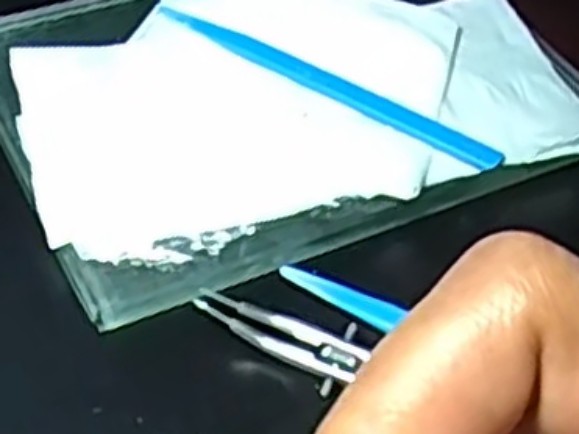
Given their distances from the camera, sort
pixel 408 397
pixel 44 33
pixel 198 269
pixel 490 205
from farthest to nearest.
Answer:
pixel 44 33
pixel 490 205
pixel 198 269
pixel 408 397

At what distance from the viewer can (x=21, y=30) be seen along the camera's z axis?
38.6cm

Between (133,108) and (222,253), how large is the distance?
0.07 m

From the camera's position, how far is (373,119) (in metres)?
0.34

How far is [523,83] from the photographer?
1.204 feet

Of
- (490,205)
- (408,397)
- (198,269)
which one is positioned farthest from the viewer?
(490,205)

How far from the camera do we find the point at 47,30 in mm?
386

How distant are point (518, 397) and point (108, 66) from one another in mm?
266

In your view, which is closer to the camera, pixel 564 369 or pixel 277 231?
pixel 564 369

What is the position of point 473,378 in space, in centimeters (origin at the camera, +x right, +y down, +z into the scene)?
(2.3, 2.0, 12.4)

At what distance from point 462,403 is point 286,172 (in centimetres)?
21.1

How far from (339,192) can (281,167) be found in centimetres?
2.1

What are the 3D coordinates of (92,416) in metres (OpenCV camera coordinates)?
(-0.054, 0.054, 0.281)

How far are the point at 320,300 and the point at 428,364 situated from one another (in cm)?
18.1

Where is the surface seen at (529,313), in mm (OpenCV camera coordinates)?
(29, 12, 125)

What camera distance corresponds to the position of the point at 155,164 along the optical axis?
12.98 inches

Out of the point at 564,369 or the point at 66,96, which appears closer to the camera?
the point at 564,369

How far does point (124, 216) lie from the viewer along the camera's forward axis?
12.38 inches

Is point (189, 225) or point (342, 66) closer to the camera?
point (189, 225)

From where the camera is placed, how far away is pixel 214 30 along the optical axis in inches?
14.72

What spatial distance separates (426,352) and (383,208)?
0.20 meters

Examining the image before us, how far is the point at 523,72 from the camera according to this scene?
14.60 inches

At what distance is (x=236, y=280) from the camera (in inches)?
12.35
